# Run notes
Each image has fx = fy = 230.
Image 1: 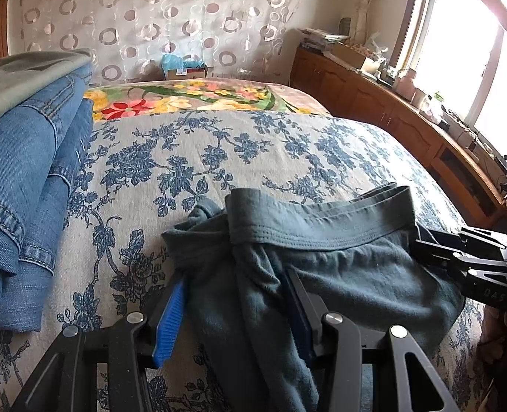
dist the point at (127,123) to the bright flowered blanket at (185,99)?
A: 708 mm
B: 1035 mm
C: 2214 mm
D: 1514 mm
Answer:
A
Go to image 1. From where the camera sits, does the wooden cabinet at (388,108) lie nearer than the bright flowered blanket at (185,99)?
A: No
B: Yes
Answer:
A
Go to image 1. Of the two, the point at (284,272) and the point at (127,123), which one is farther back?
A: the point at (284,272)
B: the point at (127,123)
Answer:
B
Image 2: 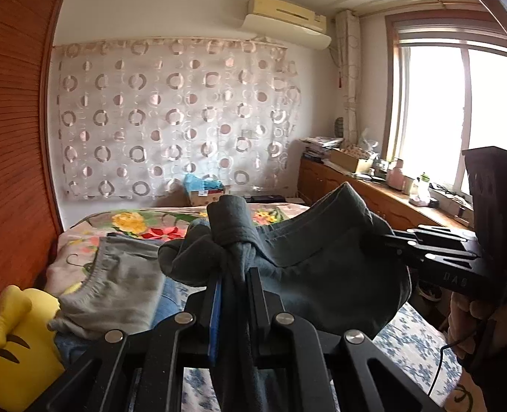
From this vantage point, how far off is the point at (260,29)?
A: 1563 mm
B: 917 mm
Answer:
A
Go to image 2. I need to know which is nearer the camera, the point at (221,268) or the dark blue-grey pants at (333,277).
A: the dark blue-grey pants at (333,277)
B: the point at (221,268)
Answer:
B
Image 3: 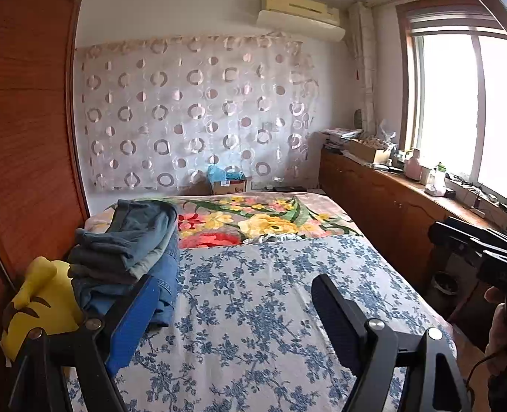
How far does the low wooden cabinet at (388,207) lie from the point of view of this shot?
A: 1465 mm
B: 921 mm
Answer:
A
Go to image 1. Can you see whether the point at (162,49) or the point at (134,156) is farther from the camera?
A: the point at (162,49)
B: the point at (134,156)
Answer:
A
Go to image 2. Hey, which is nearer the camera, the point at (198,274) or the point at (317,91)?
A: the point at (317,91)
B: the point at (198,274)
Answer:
B
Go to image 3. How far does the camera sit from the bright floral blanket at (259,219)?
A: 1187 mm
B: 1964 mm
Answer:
A
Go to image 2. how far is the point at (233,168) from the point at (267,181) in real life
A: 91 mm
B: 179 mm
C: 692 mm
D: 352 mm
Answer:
D
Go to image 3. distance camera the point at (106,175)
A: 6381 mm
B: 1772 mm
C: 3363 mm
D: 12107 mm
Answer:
B
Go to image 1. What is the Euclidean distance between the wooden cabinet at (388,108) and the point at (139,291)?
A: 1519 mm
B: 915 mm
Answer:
A
